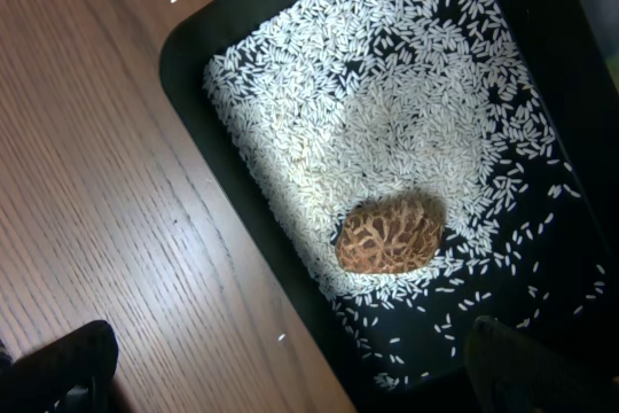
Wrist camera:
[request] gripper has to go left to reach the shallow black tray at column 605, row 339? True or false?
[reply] False.
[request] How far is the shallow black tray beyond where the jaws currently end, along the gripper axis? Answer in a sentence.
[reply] Measured along the approach axis, the fingertips are short of the shallow black tray by 3.8 inches.
